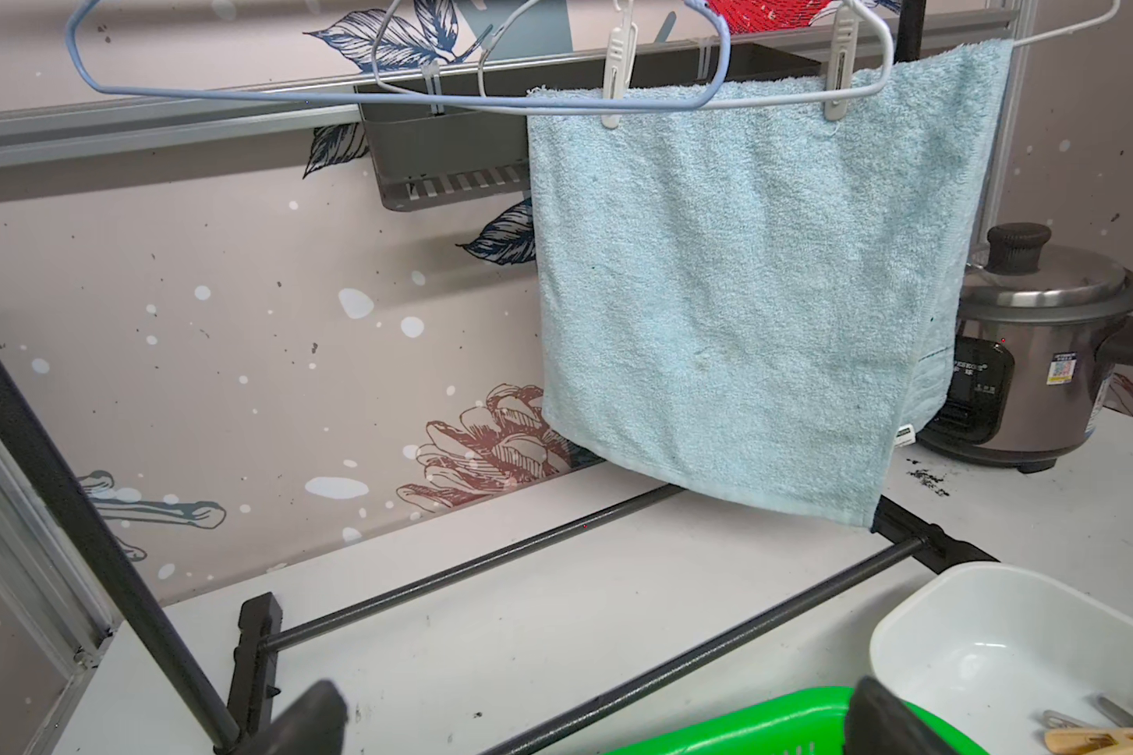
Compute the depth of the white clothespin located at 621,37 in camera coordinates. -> ~13 inches
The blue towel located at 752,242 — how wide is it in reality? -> ~12 inches
